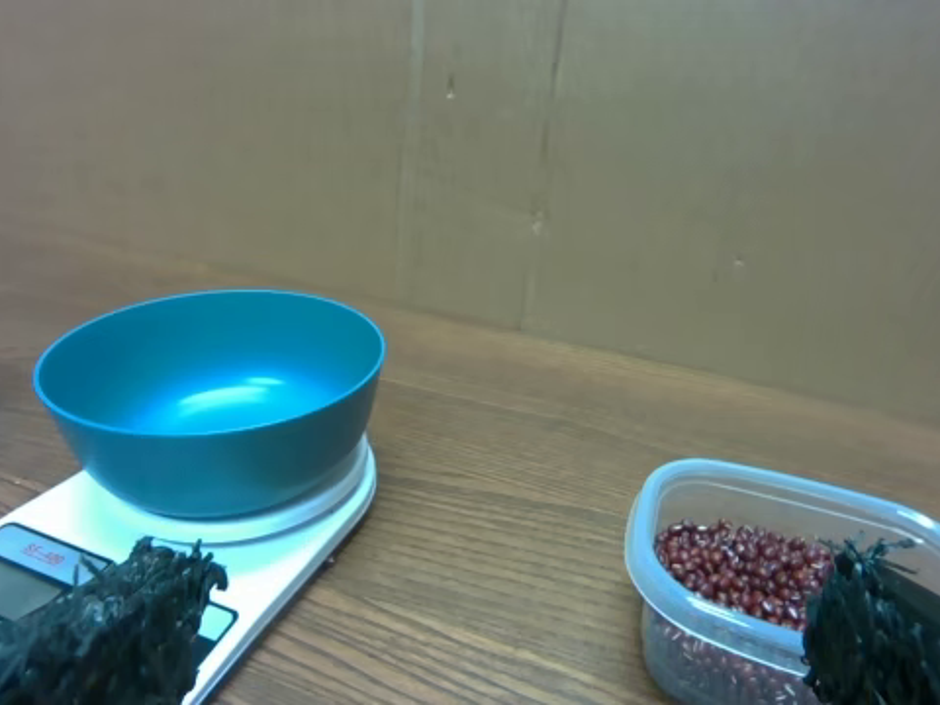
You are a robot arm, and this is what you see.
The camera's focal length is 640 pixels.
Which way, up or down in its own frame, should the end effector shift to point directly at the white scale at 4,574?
down
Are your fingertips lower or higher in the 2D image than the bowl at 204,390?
lower
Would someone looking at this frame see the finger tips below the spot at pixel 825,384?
yes
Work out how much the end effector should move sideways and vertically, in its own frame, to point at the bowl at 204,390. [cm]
left by 19.5 / down by 11.6
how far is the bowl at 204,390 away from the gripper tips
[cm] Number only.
35.5
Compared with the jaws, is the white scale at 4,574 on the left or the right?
left
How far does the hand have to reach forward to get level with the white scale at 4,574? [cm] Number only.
14.7
